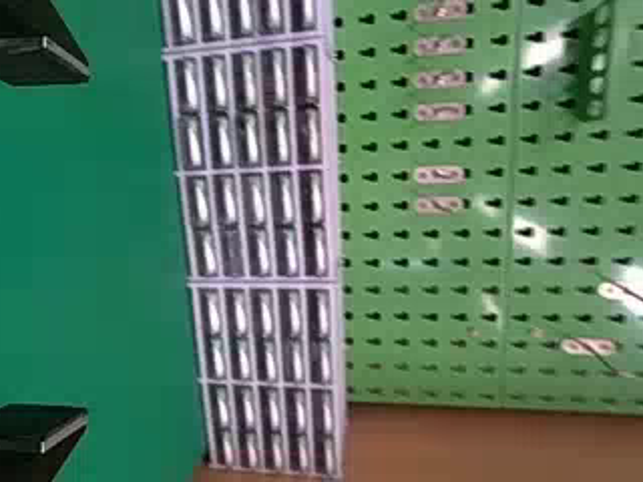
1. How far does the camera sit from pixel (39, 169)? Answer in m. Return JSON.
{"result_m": 0.374}
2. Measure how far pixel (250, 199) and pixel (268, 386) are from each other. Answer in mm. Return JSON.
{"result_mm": 300}
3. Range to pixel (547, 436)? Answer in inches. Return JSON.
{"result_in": 29.4}
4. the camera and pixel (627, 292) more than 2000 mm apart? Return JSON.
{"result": false}
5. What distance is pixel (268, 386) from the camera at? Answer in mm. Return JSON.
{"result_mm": 687}
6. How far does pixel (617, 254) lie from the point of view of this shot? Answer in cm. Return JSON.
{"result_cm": 71.4}
